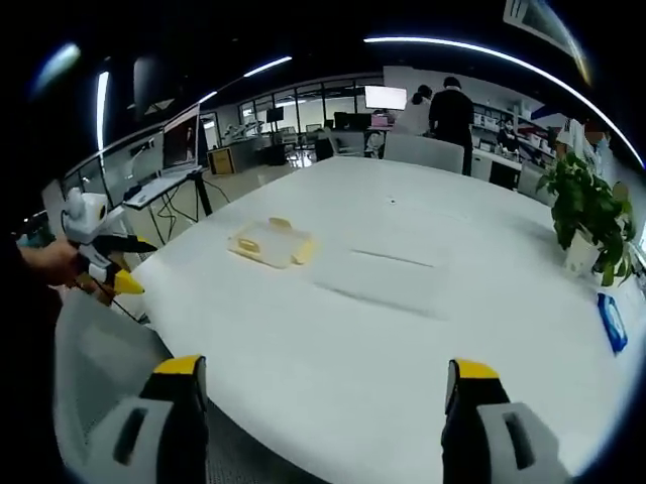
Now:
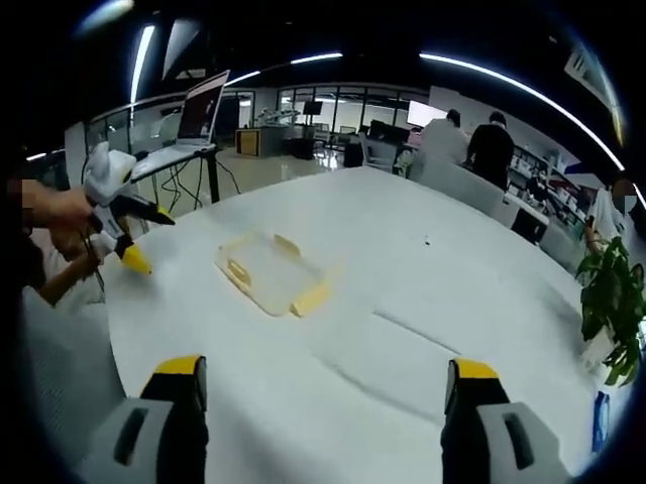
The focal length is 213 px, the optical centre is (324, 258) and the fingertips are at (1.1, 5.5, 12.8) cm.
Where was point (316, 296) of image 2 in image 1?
[310, 249]
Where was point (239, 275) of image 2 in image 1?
[250, 248]
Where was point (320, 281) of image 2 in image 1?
[309, 240]
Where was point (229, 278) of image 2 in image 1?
[241, 255]
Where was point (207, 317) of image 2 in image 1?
[231, 282]
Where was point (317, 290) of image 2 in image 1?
[309, 246]
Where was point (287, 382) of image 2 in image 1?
[298, 305]
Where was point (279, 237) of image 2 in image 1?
[273, 219]
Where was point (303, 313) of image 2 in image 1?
[301, 261]
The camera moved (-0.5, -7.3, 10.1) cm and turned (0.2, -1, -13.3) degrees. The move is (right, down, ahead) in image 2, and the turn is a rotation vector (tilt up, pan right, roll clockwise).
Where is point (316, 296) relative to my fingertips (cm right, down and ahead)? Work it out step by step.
Match in image 1: (310, 249)
Lens distortion: small
With the camera's turn undone = (310, 249) rotated by (-0.2, 1, 13.3) degrees = (316, 247)
Disparity in y = 247 - 296 = -49 px
Pixels from centre = 247 - 258 = -11 px
Depth = (focal length * move down - pixels from centre * move ahead) / disparity = (213 * (-7.3) - (-11) * 10.1) / (-49) = (-1554.9 - (-111.1)) / (-49) = -1443.8 / (-49) = 29.5 cm
Right of the camera = (x - centre x) * depth / focal length = (316 - 324) * 29.5 / 213 = -1.1 cm
Down from the camera = (y - centre y) * depth / focal length = (296 - 258) * 29.5 / 213 = 5.3 cm
Offset = (right, down, depth) - fingertips = (-1.1, 5.3, 29.5) - (1.1, 5.5, 12.8) = (-2.2, -0.2, 16.7) cm
Would the fingertips close on that exact spot? no
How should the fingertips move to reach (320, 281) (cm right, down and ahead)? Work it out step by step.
Match in image 1: (309, 240)
Lens distortion: small
With the camera's turn undone = (309, 240) rotated by (-0.2, 1, 13.3) degrees = (317, 238)
Disparity in y = 238 - 281 = -43 px
Pixels from centre = 238 - 258 = -20 px
Depth = (focal length * move down - pixels from centre * move ahead) / disparity = (213 * (-7.3) - (-20) * 10.1) / (-43) = (-1554.9 - (-202)) / (-43) = -1352.9 / (-43) = 31.5 cm
Right of the camera = (x - centre x) * depth / focal length = (320 - 324) * 31.5 / 213 = -0.6 cm
Down from the camera = (y - centre y) * depth / focal length = (281 - 258) * 31.5 / 213 = 3.4 cm
Offset = (right, down, depth) - fingertips = (-0.6, 3.4, 31.5) - (1.1, 5.5, 12.8) = (-1.7, -2.1, 18.7) cm
Would the fingertips close on that exact spot? no
